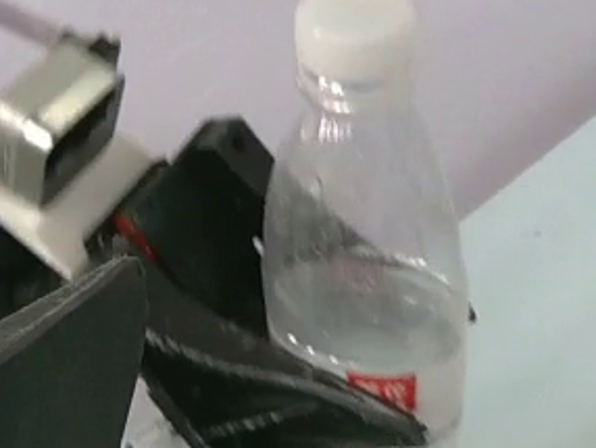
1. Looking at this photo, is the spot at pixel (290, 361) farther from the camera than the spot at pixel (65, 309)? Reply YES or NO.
YES.
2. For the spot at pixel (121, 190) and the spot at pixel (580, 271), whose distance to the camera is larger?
Farther: the spot at pixel (580, 271)
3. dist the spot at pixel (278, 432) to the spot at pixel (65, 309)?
About 18.2 centimeters apart.
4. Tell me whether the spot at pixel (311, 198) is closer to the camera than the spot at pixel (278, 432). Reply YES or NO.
YES.
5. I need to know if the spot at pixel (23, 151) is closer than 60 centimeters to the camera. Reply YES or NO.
YES.
